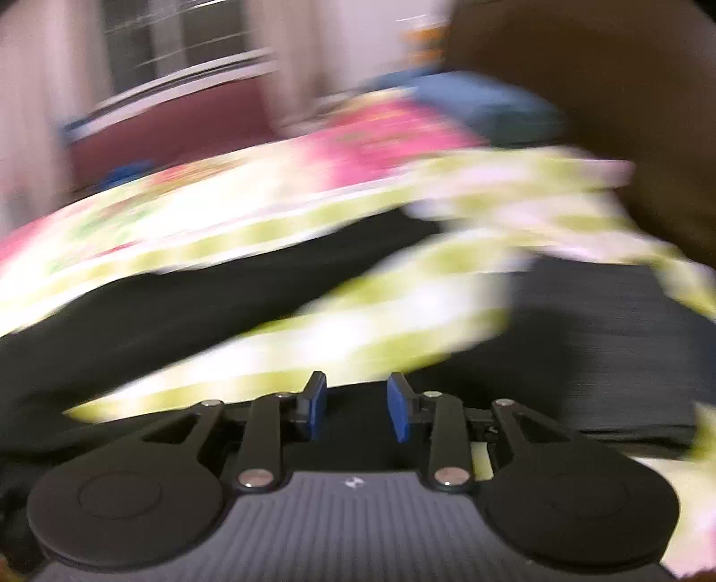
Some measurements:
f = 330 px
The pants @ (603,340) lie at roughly twenty-four centimetres from the camera.
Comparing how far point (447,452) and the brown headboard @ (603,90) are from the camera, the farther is the brown headboard @ (603,90).
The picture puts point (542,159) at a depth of fifty centimetres.
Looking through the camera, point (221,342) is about thirty-four centimetres away.
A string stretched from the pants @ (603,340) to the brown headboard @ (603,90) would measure fifty-four centimetres.
